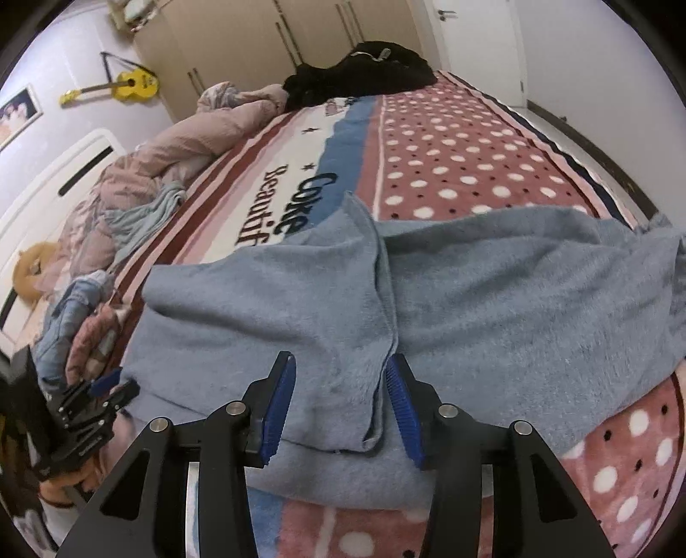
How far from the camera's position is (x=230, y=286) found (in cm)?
21.2

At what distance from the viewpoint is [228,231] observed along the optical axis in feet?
1.192

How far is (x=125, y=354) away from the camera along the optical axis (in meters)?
0.269

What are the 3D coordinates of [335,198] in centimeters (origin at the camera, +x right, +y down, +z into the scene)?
(-0.2, -11.7, 31.5)

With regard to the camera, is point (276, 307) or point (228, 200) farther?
point (228, 200)

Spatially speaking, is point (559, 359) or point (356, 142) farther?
point (356, 142)

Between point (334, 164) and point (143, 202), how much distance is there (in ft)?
2.075

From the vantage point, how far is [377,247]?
0.582 feet

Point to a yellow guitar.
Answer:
(129, 84)

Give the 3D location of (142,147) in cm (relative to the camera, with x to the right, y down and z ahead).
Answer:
(-68.4, -50.6, 63.2)

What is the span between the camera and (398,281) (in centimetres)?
17.9

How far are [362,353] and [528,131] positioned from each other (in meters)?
0.475

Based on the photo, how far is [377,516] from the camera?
10.6cm

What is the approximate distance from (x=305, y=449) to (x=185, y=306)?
0.553 ft

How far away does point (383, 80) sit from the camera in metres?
0.630

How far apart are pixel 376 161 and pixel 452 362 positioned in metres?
0.313

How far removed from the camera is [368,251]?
18.0cm

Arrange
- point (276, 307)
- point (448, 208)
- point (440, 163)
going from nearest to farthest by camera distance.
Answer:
point (276, 307), point (448, 208), point (440, 163)
